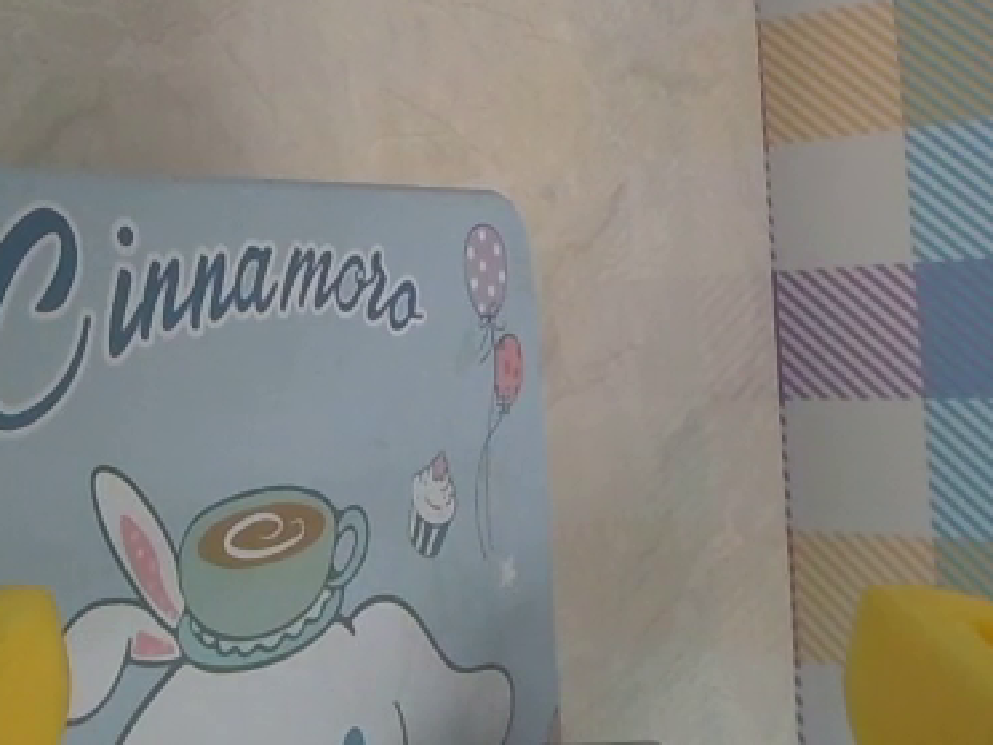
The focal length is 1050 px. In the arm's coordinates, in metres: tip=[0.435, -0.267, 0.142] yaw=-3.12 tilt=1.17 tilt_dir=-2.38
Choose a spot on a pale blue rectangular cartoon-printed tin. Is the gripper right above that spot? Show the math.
Pale blue rectangular cartoon-printed tin: pixel (228, 415)
Spot straight below the gripper: (105, 614)
Offset right in the image ≈ 0.016 m
Offset up in the image ≈ 0.023 m
Image right, in the arm's axes = (cos(yaw), sin(yaw)) = (cos(-3.12), sin(-3.12)) = (-1.000, -0.022)
Image up, in the arm's axes = (-sin(yaw), cos(yaw)) = (0.022, -1.000)
Move = offset right · image right + offset up · image up = 0.016 · (-1.000, -0.022) + 0.023 · (0.022, -1.000) = (-0.015, -0.023) m
Goal = tip + move = (0.435, -0.267) + (-0.015, -0.023) = (0.420, -0.290) m
Distance to move = √((-0.015)² + (-0.023)²) = 0.027 m
Lined up (within 0.02 m)? 0.027 ≥ 0.02, so no
